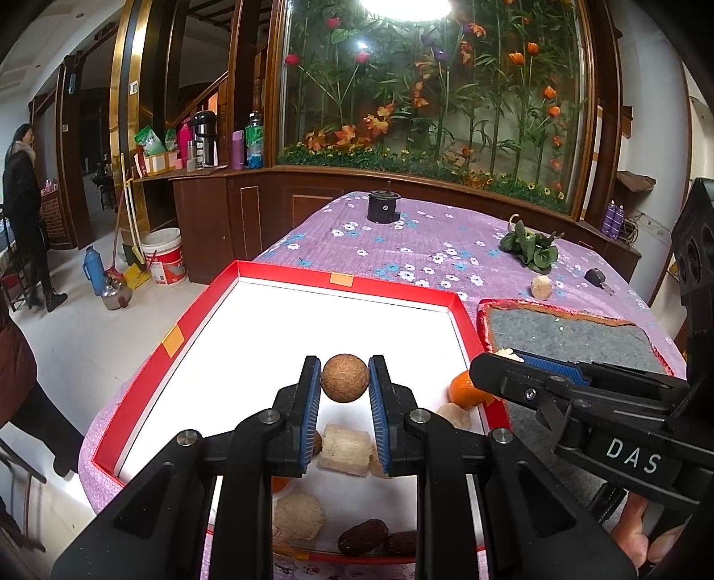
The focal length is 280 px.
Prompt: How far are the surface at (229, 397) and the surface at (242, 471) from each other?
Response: 14 centimetres

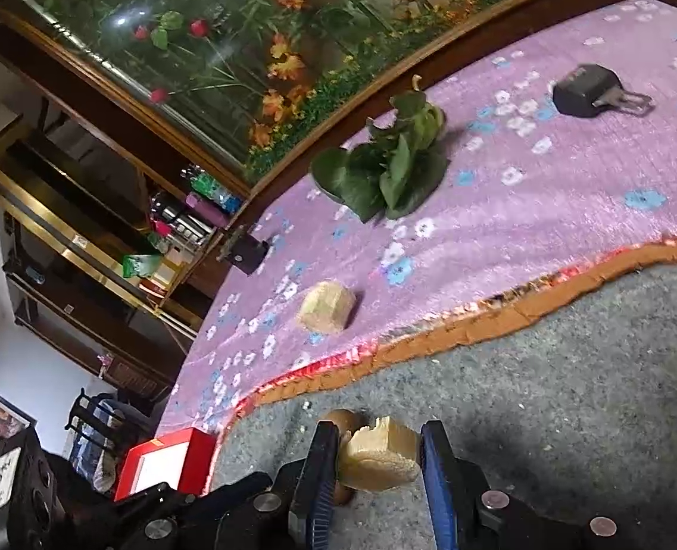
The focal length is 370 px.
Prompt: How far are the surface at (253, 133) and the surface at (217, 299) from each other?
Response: 102 centimetres

